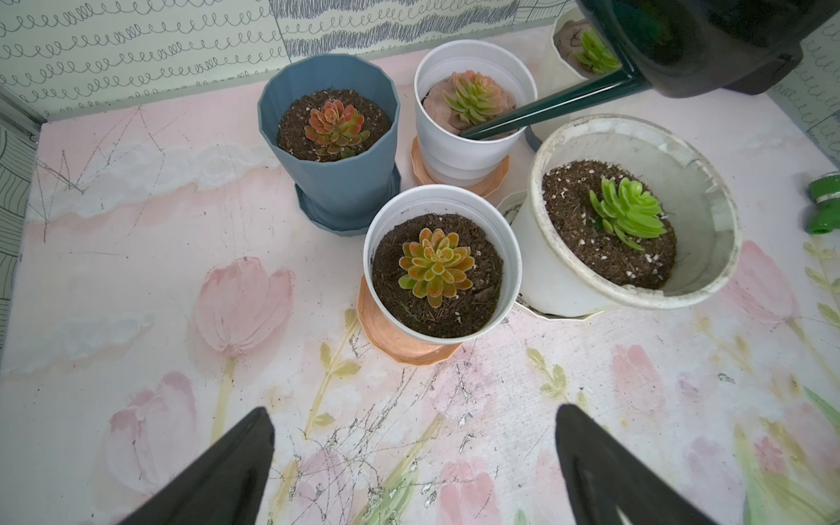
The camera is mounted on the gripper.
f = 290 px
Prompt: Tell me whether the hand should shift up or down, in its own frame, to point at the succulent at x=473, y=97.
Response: up

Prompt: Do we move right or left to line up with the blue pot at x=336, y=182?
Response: left

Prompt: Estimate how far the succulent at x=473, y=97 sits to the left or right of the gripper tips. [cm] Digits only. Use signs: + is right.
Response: 6.2

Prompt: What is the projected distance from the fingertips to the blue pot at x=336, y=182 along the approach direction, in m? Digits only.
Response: 0.220

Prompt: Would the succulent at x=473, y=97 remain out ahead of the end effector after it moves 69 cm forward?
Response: no

